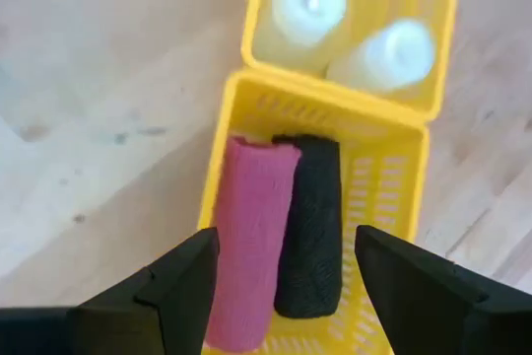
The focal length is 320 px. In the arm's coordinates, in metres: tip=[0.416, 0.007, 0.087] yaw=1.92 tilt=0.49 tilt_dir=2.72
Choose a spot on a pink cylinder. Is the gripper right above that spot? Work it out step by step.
Pink cylinder: pixel (248, 237)
Spot straight below the gripper: (257, 224)
Offset right in the image ~ -0.004 m
Offset up in the image ~ -0.005 m
Image right, in the arm's axes = (cos(yaw), sin(yaw)) = (cos(1.92), sin(1.92)) = (-0.342, 0.940)
Image up, in the arm's axes = (-sin(yaw), cos(yaw)) = (-0.940, -0.342)
Move = offset right * image right + offset up * image up = -0.004 * (-0.342, 0.940) + (-0.005) * (-0.940, -0.342) = (0.006, -0.002) m
Goal = tip + move = (0.416, 0.007) + (0.006, -0.002) = (0.422, 0.005) m
Distance to move = sqrt(0.006**2 + (-0.002)**2) = 0.006 m
Lined up (within 0.02 m)? 0.006 < 0.02, so yes
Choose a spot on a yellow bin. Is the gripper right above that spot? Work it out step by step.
Yellow bin: pixel (414, 198)
Spot straight below the gripper: (257, 224)
Offset right in the image ~ 0.083 m
Offset up in the image ~ 0.010 m
Image right, in the arm's axes = (cos(yaw), sin(yaw)) = (cos(1.92), sin(1.92)) = (-0.342, 0.940)
Image up, in the arm's axes = (-sin(yaw), cos(yaw)) = (-0.940, -0.342)
Move = offset right * image right + offset up * image up = 0.083 * (-0.342, 0.940) + 0.010 * (-0.940, -0.342) = (-0.038, 0.075) m
Goal = tip + move = (0.416, 0.007) + (-0.038, 0.075) = (0.378, 0.082) m
Distance to move = sqrt((-0.038)**2 + 0.075**2) = 0.084 m
Lined up (within 0.02 m)? 0.084 >= 0.02, so no
